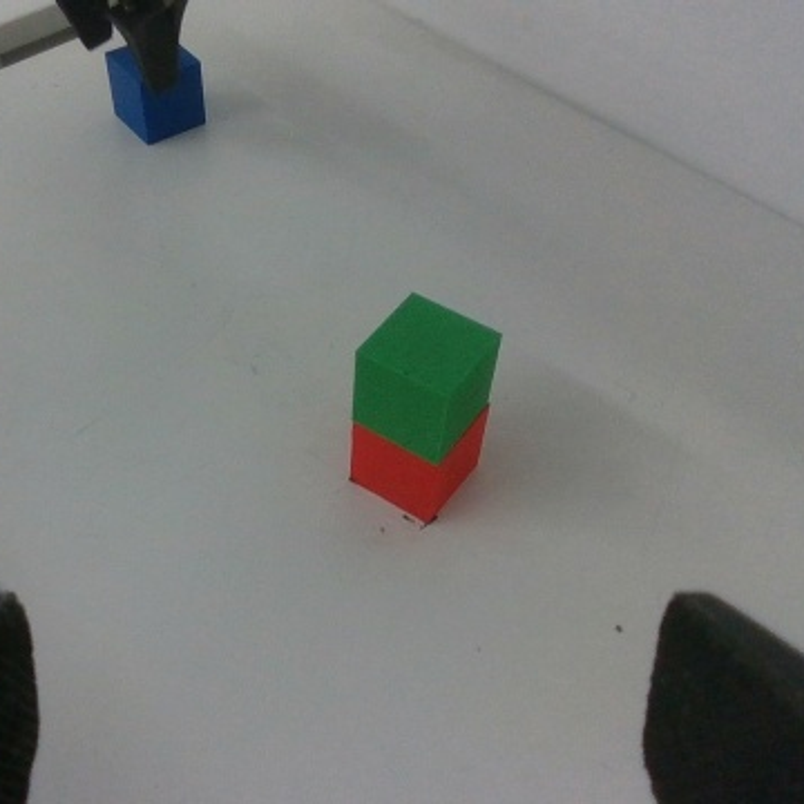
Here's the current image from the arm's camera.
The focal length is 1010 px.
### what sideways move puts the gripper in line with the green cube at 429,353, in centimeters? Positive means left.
-5.9

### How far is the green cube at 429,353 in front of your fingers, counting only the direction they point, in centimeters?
34.2

